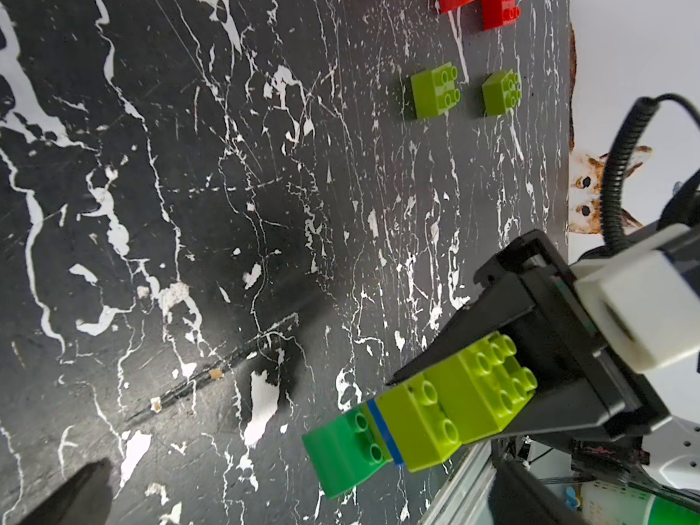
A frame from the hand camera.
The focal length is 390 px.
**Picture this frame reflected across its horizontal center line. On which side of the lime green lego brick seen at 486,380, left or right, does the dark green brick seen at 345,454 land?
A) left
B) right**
A

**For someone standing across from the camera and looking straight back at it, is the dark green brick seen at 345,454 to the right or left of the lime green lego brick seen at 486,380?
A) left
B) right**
B

